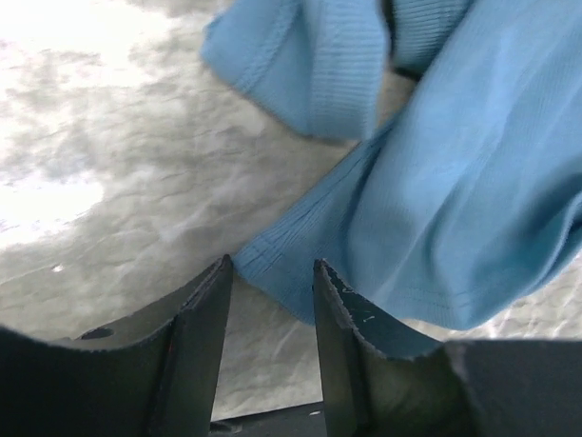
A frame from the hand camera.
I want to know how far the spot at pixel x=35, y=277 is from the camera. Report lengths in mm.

129

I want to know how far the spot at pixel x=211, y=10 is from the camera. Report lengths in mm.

126

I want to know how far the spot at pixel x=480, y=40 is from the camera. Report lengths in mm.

129

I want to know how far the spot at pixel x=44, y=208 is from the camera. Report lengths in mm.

124

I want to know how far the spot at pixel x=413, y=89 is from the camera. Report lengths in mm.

159

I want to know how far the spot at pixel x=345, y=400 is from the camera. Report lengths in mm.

68

